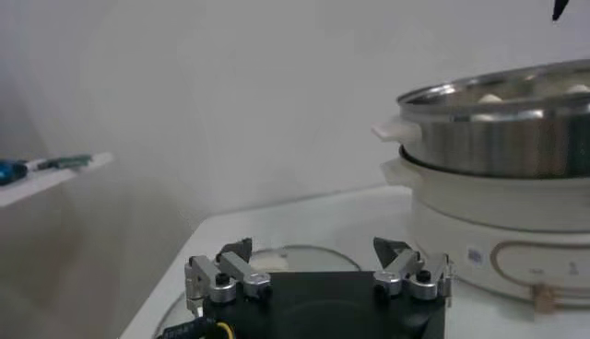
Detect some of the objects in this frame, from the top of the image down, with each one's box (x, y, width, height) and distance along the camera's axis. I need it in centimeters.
1. stainless steel steamer pot: [373, 60, 217, 119], 25.7 cm
2. white electric cooker: [372, 60, 218, 251], 28.8 cm
3. white shelf: [0, 153, 113, 54], 43.5 cm
4. green object: [38, 155, 54, 15], 50.4 cm
5. blue object: [0, 159, 28, 27], 45.7 cm

